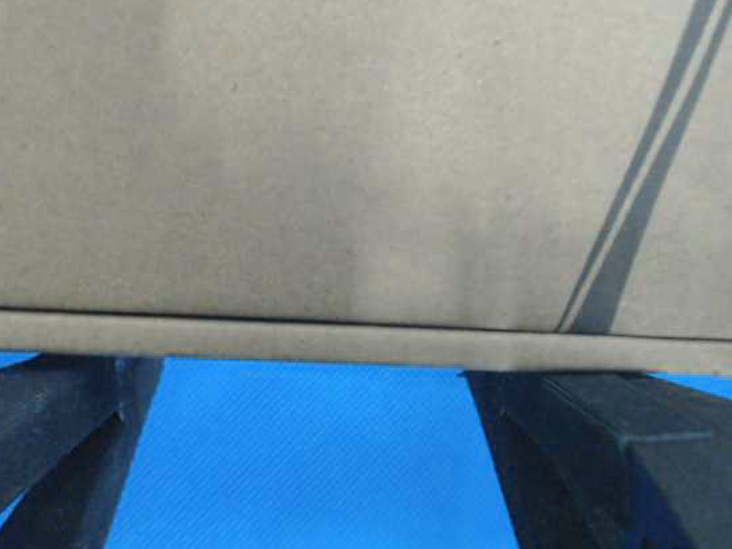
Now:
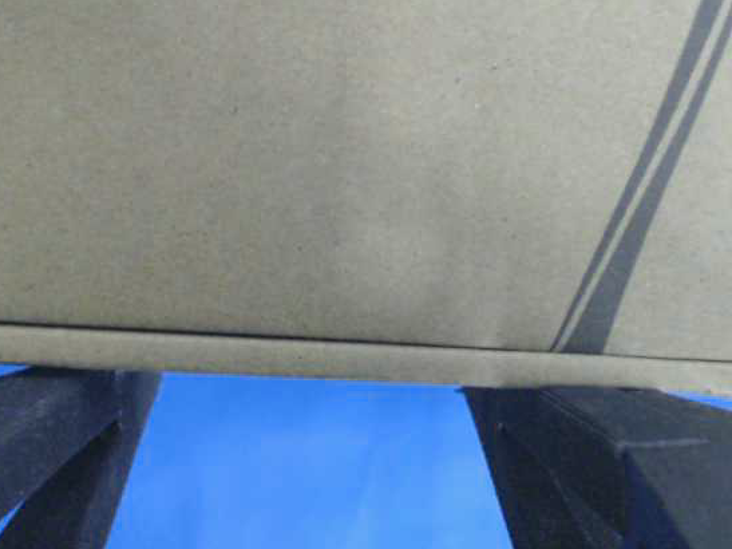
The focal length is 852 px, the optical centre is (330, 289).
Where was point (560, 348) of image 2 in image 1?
moved
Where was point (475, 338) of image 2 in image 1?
moved
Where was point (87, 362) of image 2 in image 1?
moved
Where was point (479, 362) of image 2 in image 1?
moved
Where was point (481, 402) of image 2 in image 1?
on the gripper
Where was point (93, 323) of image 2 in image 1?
moved
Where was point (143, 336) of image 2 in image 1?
moved
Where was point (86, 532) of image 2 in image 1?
on the gripper
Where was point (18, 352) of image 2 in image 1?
moved
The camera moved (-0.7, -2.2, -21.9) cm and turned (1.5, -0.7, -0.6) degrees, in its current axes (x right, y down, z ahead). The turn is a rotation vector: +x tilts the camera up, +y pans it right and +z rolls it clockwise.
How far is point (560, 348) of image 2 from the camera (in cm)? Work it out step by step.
Match in image 1: it moved, so can't triangulate
Estimated depth ≈ 10.6 cm
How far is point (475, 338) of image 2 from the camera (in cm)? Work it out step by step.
Match in image 1: it moved, so can't triangulate
Estimated depth ≈ 10.5 cm
